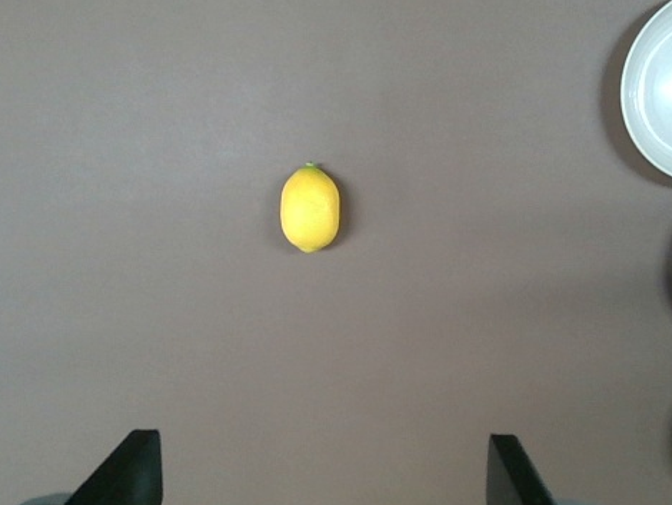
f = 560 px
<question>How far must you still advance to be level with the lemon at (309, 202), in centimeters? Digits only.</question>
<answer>40.8</answer>
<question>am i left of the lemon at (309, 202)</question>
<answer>Nope.</answer>
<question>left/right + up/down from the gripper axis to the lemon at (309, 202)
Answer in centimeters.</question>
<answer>left by 4.2 and up by 7.7</answer>
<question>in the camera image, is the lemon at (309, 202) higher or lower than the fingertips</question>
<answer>Higher.</answer>
